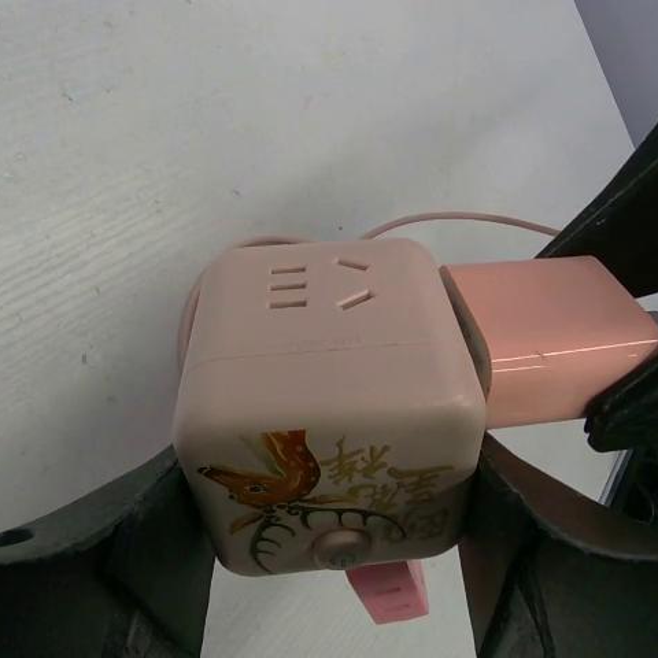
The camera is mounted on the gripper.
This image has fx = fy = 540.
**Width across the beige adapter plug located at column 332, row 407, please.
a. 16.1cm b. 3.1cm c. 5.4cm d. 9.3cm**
c.

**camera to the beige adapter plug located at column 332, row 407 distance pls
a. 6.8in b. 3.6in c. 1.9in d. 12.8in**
b.

